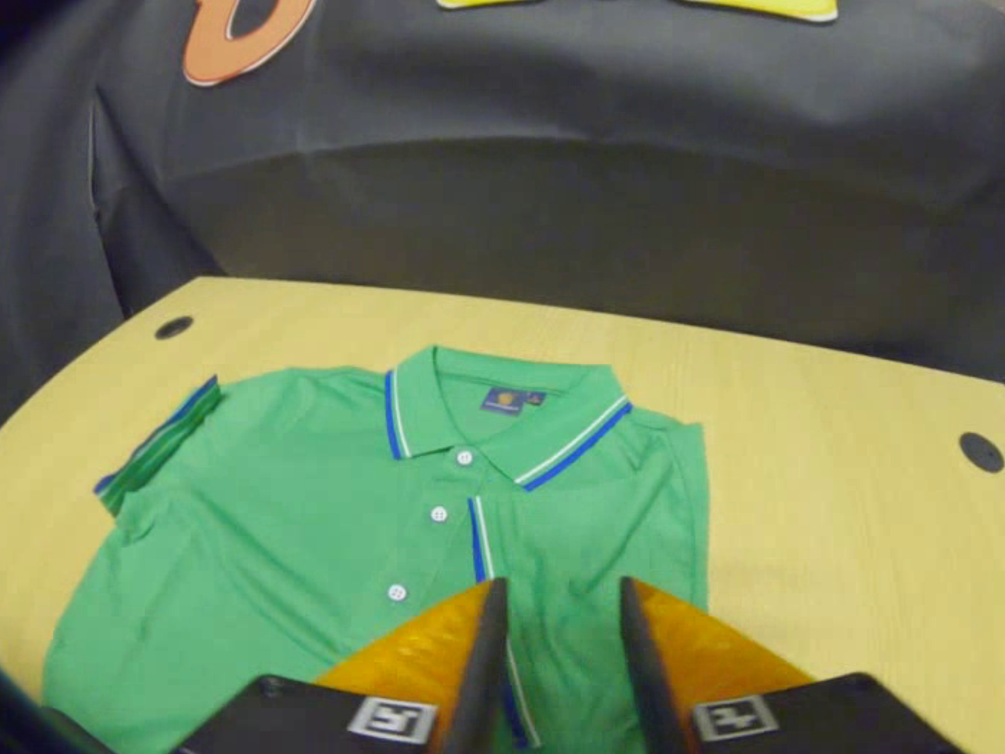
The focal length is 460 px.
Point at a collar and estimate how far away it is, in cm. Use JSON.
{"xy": [561, 427], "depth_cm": 30.0}
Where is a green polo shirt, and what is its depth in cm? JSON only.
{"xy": [331, 492], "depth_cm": 23.9}
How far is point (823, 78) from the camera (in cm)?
23.7
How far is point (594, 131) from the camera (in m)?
0.321
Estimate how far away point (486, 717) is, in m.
0.073
